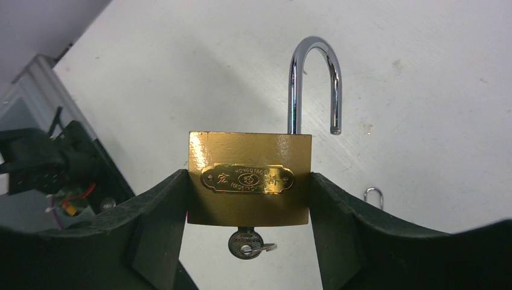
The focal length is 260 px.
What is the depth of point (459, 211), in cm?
32.6
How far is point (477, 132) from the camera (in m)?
0.330
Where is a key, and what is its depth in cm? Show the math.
Position in the image: (246, 244)
Endpoints: (241, 258), (259, 234)
Size in pixels = sqrt((259 - 241)**2 + (258 - 234)**2) = 30 px
True size ~ 1.6 cm
Depth = focal length * true size / size in pixels = 260 * 1.6 / 30 = 13.9 cm
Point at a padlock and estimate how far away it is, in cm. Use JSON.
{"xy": [249, 167], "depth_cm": 14.0}
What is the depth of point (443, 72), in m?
0.348
